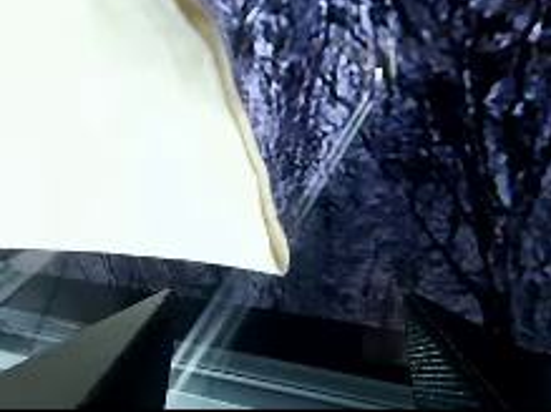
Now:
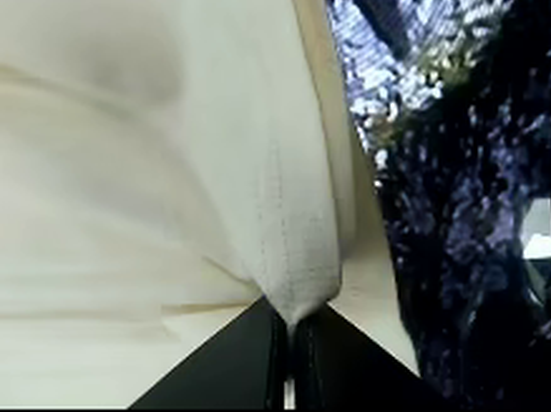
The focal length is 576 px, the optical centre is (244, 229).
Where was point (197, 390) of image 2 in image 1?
on the gripper
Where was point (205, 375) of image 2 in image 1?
on the gripper
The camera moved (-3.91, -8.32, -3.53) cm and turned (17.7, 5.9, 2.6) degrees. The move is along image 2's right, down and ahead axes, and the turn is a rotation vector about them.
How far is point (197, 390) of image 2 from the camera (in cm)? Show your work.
Same point in image 1: it moves with the camera, so can't triangulate
Depth by eye ≈ 10.9 cm
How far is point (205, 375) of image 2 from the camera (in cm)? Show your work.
Same point in image 1: it moves with the camera, so can't triangulate
Depth by eye ≈ 11.5 cm
